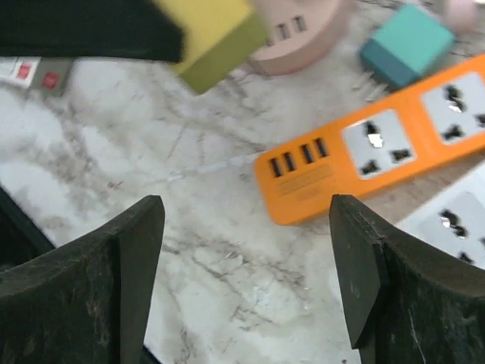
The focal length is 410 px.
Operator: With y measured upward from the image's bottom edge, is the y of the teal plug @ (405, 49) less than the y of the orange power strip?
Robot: no
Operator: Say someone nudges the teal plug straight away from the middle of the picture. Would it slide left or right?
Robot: right
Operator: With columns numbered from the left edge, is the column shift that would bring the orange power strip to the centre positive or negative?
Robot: negative
